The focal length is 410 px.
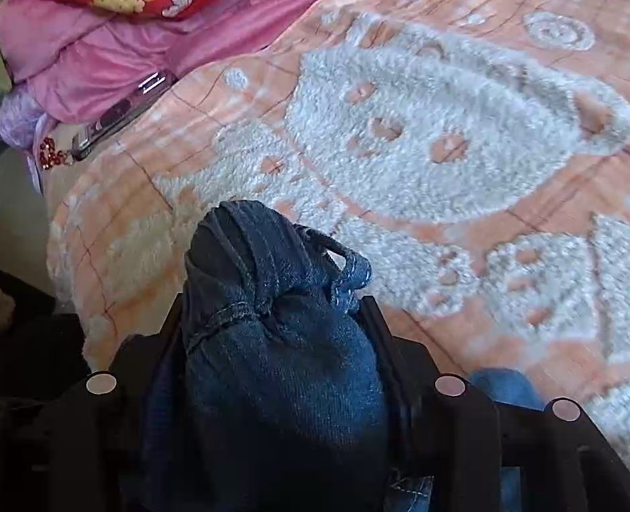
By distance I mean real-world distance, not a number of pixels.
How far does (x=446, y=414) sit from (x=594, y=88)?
24.6cm

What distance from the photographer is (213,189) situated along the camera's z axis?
0.937 feet

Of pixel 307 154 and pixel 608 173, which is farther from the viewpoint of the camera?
pixel 307 154

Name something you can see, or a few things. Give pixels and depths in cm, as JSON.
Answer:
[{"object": "blanket", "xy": [512, 139], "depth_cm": 22.0}, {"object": "jeans", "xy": [279, 380], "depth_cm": 8.2}]

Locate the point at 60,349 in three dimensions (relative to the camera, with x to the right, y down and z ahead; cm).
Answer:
(-20.7, 8.4, 28.6)

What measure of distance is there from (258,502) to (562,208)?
195 millimetres

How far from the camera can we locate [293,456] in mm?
78

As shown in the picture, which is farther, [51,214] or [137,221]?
[51,214]

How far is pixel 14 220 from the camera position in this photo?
1.599 metres

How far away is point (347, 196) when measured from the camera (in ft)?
0.809

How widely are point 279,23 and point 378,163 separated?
0.796ft

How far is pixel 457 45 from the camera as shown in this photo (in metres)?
0.263

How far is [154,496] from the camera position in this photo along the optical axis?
7.2 cm

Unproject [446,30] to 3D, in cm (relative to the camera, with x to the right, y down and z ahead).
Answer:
(12.1, -19.3, 30.8)

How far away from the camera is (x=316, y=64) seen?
0.301 m

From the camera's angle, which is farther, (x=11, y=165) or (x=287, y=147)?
(x=11, y=165)

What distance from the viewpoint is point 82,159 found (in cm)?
41.7

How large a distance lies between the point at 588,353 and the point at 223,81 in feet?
1.168
